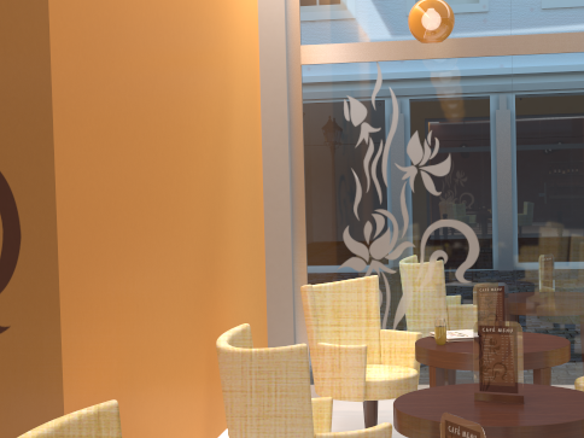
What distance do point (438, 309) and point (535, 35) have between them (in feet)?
6.90

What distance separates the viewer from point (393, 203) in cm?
790

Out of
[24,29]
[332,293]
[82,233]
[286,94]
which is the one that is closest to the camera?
[24,29]

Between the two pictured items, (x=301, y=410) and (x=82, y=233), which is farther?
(x=82, y=233)

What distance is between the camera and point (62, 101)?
13.5ft

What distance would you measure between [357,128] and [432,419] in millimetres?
4085

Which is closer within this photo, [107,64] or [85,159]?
[85,159]

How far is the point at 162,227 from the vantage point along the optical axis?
5375 mm

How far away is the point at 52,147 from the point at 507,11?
15.2 feet

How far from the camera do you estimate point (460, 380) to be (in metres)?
7.86

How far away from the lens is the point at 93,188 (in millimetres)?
4416

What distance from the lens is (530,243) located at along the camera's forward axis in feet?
25.4

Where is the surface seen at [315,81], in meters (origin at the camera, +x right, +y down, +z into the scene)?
(0.18, -1.02, 7.97)

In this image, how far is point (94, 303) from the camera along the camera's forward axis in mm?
4397

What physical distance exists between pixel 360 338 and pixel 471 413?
2556 millimetres

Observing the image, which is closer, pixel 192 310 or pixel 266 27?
pixel 192 310

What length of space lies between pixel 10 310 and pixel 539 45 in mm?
5150

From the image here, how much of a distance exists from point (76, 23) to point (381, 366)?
3.22m

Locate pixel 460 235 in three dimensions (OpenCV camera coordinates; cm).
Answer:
(123, 12, 783)

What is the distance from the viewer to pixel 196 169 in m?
6.06

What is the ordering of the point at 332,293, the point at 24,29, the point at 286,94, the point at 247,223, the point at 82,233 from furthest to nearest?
the point at 286,94 → the point at 247,223 → the point at 332,293 → the point at 82,233 → the point at 24,29

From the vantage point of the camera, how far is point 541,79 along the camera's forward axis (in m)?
7.70

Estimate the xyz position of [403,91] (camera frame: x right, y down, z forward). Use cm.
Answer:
(82, -94, 786)
